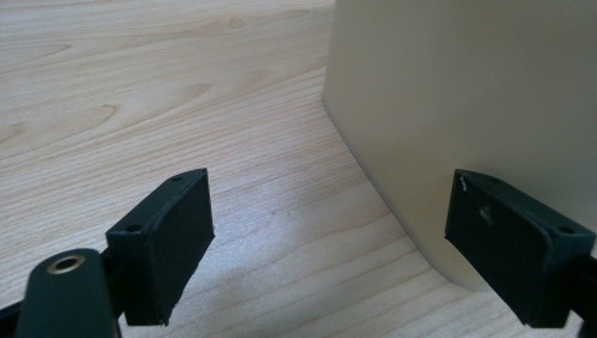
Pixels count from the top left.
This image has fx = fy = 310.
**Question:** Need depth of the spot at (290, 120) from the camera. Measure in mm. Use a full sentence.
**Answer:** Relative to the camera, the spot at (290, 120) sits at a depth of 170 millimeters.

**Question:** What is the direct line distance between the spot at (499, 89) and the spot at (109, 200) in mm? Use a full sentence.
**Answer:** Between the spot at (499, 89) and the spot at (109, 200), the distance is 149 millimeters.

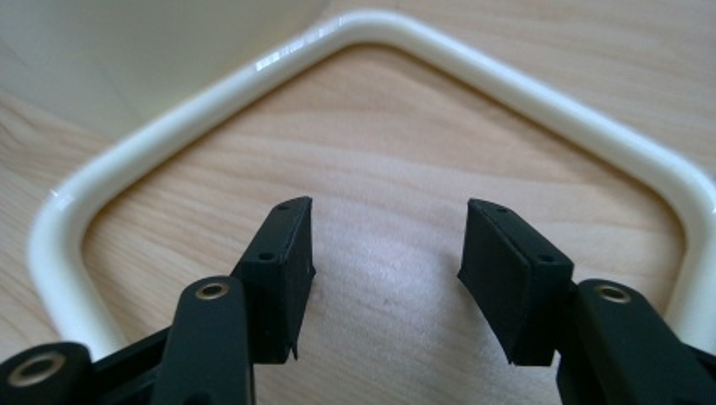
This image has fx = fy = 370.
**Question:** Need depth of the spot at (532, 199) from the camera. Measure in mm. Use a full sentence.
**Answer:** Relative to the camera, the spot at (532, 199) sits at a depth of 125 millimeters.

**Question:** What is the direct line distance between the spot at (178, 140) and the spot at (532, 199) in mm? Use a full sentence.
**Answer:** Between the spot at (178, 140) and the spot at (532, 199), the distance is 128 millimeters.

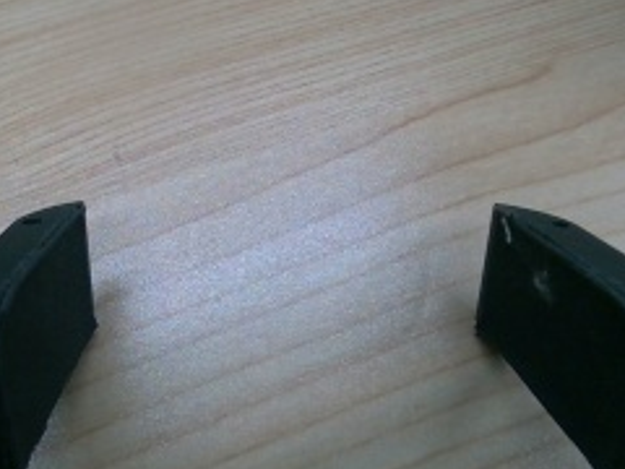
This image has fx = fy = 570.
**Question:** Need depth of the spot at (467, 446) from the camera. Measure in mm. Use a full sentence.
**Answer:** Relative to the camera, the spot at (467, 446) sits at a depth of 101 millimeters.

**Question:** What is the direct line distance between the spot at (342, 115) and the spot at (563, 313) in mm? Use a full sentence.
**Answer:** Between the spot at (342, 115) and the spot at (563, 313), the distance is 68 millimeters.

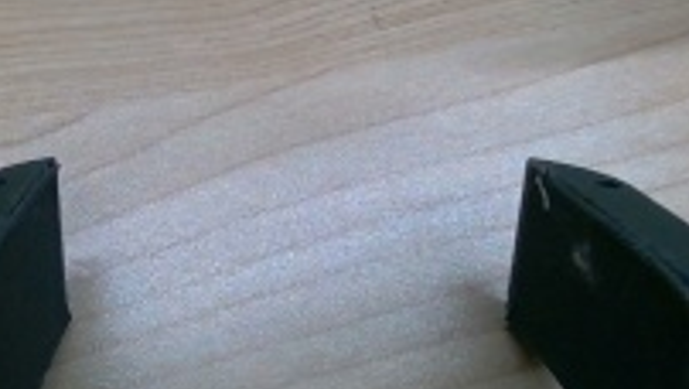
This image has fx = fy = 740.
**Question:** Need depth of the spot at (312, 145) from the camera. Measure in mm. Use a full sentence.
**Answer:** Relative to the camera, the spot at (312, 145) sits at a depth of 122 millimeters.

**Question:** What is the direct line distance between the spot at (608, 305) and the spot at (584, 66) in mm? Use a full sentence.
**Answer:** Between the spot at (608, 305) and the spot at (584, 66), the distance is 70 millimeters.

